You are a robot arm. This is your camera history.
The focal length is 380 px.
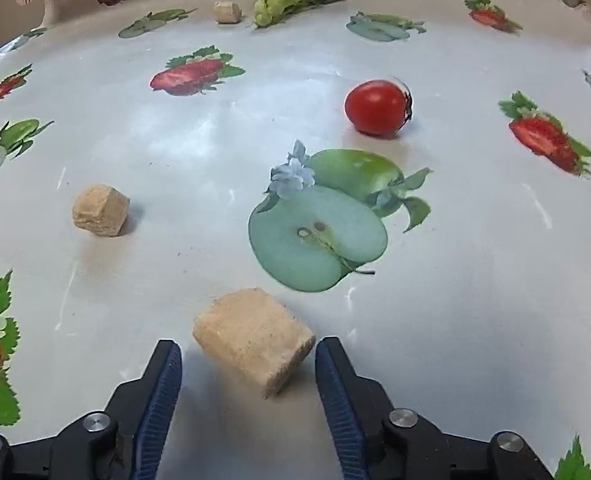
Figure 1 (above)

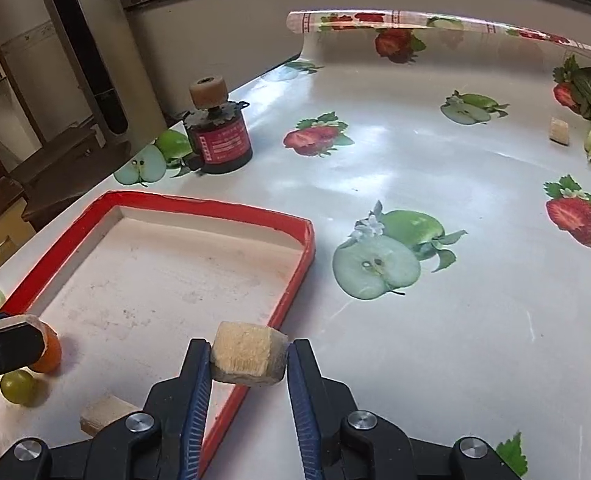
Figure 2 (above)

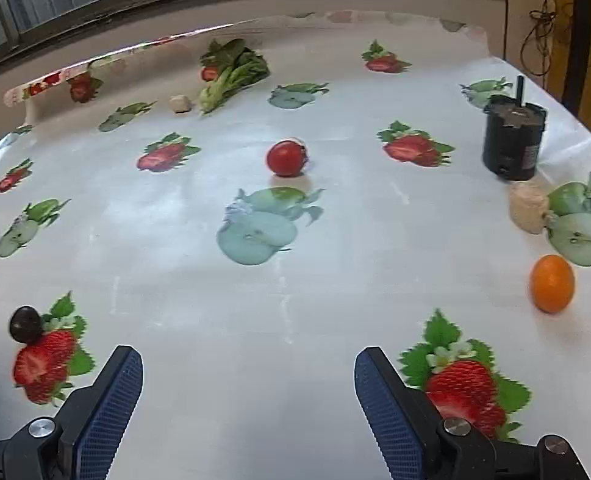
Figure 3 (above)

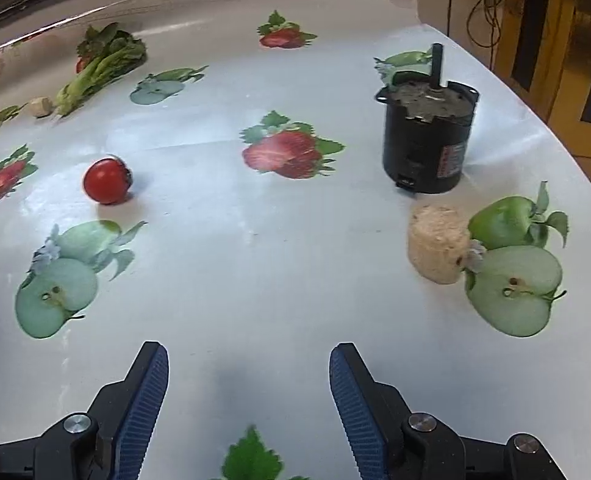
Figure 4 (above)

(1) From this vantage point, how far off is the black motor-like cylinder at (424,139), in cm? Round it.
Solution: 21 cm
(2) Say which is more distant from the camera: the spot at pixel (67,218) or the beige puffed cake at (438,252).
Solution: The spot at pixel (67,218)
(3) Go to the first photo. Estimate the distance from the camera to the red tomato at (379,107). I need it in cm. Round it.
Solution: 19 cm
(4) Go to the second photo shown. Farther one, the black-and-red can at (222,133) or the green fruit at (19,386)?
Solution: The black-and-red can
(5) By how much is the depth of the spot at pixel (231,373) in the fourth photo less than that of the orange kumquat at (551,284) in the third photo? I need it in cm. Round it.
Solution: 3 cm
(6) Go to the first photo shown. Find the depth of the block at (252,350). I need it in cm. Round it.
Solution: 11 cm
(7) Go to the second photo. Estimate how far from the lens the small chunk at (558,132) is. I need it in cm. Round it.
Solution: 32 cm
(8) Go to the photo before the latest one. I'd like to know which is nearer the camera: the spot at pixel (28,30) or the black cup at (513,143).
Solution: The black cup at (513,143)
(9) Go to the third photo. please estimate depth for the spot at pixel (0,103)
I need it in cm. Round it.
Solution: 133 cm
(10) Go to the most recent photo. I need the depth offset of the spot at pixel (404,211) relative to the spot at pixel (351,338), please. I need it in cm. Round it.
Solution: 6 cm
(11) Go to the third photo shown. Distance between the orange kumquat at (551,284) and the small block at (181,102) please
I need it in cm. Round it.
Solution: 47 cm
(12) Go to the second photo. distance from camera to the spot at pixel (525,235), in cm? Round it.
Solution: 25 cm
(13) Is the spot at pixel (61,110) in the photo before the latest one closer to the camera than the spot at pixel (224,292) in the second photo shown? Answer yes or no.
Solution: No
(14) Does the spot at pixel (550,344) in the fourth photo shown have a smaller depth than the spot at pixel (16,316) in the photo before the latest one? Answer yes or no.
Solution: Yes
